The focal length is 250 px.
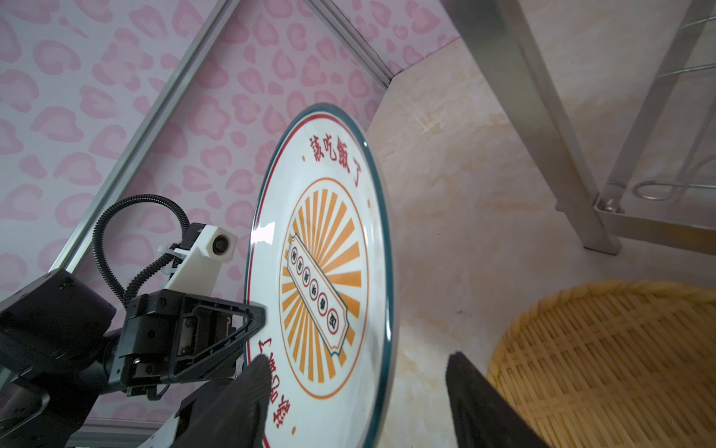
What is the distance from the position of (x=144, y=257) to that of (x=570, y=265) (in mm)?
720

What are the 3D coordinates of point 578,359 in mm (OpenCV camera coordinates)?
(157, 88, 175)

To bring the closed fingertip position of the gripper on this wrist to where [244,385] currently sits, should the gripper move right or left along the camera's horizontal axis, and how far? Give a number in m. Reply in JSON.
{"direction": "left", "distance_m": 0.037}

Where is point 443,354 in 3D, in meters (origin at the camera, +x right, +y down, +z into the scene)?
(0.092, 0.125, 0.260)

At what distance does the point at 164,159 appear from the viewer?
21.15 inches

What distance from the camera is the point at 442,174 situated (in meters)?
0.38

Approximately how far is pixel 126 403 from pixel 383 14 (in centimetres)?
100.0

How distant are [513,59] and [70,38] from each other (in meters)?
0.72

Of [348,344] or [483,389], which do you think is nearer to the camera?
[483,389]

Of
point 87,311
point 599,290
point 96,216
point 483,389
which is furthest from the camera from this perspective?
point 96,216

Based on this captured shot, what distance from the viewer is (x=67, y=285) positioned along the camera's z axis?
0.22m

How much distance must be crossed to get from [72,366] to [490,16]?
1.258 feet

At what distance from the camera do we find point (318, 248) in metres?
0.16

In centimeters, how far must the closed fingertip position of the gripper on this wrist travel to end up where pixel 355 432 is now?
2.5

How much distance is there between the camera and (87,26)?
456 mm

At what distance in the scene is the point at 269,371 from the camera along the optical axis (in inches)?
3.58

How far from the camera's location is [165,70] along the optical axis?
517 millimetres

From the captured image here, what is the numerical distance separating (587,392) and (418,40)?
679 millimetres

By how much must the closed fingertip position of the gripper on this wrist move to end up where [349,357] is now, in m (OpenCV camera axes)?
(-0.003, 0.006, 0.021)

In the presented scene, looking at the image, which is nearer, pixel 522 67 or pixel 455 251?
pixel 522 67

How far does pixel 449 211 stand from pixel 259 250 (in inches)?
9.56

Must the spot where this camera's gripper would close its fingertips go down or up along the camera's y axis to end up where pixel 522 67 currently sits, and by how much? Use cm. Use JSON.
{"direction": "up", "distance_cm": 11.1}

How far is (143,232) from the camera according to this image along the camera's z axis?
534 mm

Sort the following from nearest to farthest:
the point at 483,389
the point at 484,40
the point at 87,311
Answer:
the point at 483,389 < the point at 484,40 < the point at 87,311

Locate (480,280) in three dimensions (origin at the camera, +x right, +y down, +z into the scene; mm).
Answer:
(132, 55, 264)

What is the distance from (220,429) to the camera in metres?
0.07
